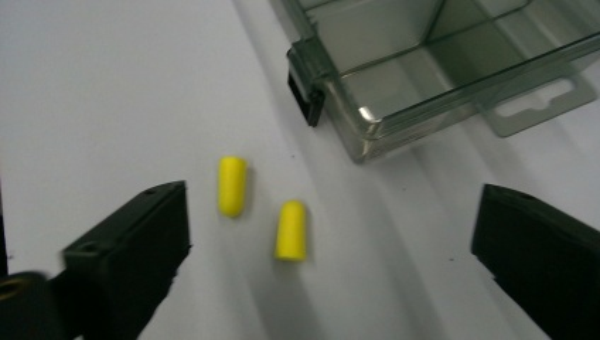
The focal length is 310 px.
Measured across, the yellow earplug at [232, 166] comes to 0.4 inches.
